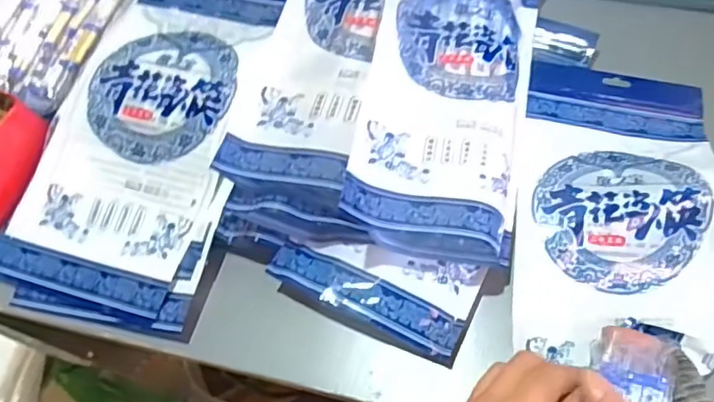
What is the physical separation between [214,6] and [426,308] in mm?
335

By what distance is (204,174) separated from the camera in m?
0.473

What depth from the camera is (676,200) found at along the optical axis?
1.255 feet

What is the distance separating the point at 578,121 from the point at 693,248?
0.444ft

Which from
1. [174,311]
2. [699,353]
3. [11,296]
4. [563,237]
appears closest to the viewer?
[699,353]

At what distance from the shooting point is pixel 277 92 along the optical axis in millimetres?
442

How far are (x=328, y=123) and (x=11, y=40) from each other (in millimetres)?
351

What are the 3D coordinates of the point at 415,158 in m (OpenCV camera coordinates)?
(0.043, -0.030, 0.400)

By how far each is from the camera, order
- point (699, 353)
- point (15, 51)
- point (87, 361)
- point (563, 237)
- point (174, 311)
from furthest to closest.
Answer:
point (87, 361) > point (15, 51) > point (174, 311) > point (563, 237) > point (699, 353)

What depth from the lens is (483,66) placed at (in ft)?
1.413

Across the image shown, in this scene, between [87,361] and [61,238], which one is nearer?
[61,238]

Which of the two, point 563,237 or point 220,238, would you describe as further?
point 220,238

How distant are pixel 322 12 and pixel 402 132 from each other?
0.445 ft

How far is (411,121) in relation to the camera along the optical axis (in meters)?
0.414

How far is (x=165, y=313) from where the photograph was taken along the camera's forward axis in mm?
439

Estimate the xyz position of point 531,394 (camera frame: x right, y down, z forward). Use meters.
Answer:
(0.094, 0.103, 0.296)

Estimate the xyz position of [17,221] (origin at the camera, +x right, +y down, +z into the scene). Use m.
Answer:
(-0.268, 0.016, 0.510)

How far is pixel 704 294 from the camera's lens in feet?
1.235

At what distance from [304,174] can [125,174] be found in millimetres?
174

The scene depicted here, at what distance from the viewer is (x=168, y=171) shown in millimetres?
484

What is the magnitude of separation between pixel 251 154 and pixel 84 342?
471mm

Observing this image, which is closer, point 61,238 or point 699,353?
point 699,353

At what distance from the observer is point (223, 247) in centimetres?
45.5
